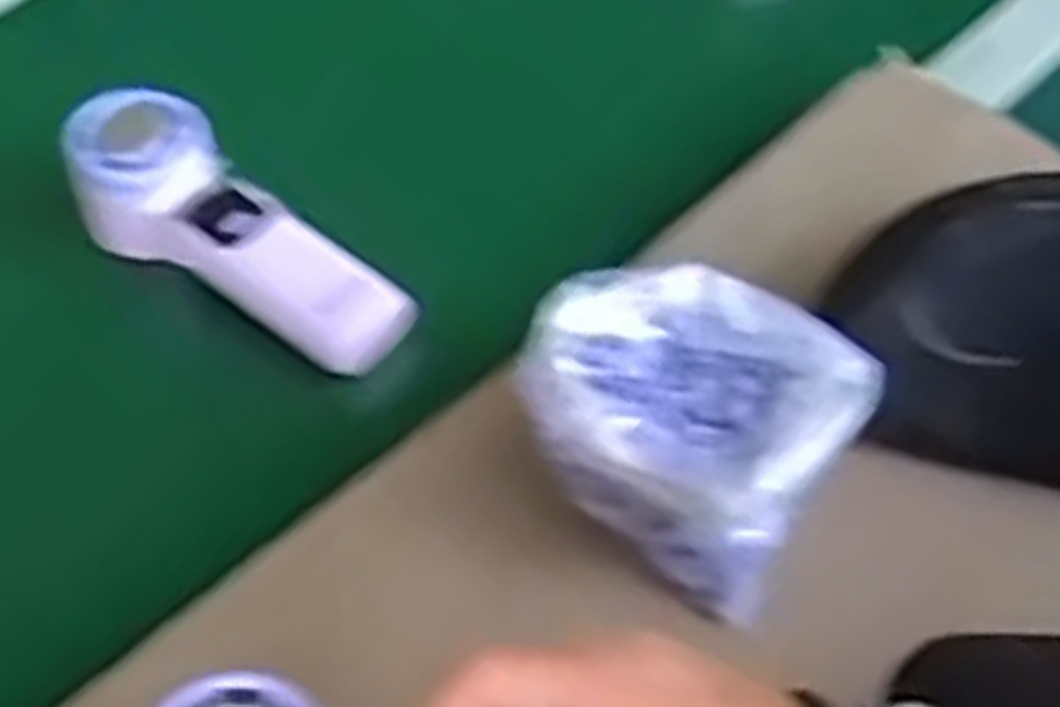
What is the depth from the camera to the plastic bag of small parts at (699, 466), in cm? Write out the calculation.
Edges: (534, 313), (822, 480)
True span across the view ≈ 11.8 cm
Span in pixels = √((822 − 534)² + (480 − 313)²) = 333 px
Focal length ≈ 1460 px
Distance = focal length × true span ÷ span in pixels = 1460 × 11.8 ÷ 333 = 51.7 cm
